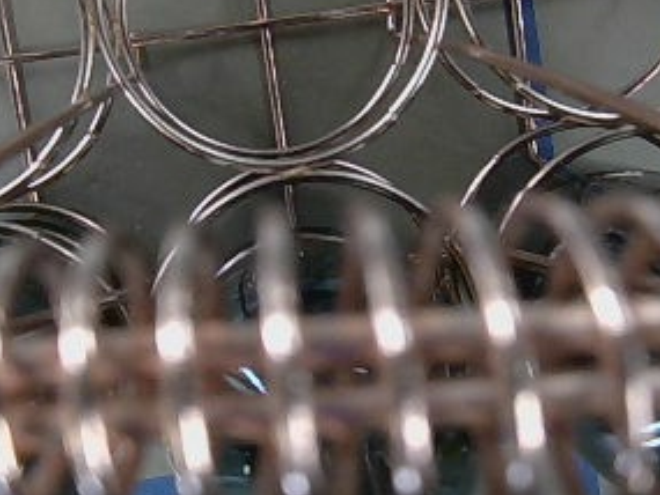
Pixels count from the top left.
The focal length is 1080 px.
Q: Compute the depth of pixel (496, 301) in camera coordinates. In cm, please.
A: 15.0 cm.
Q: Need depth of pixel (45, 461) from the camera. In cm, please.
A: Approximately 13.2 cm.
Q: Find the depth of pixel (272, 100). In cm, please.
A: It's about 37.1 cm away.
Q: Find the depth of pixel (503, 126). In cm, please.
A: Pixel (503, 126) sits about 37.8 cm away.
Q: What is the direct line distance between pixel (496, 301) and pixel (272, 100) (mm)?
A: roughly 233 mm
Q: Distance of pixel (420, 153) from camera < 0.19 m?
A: no
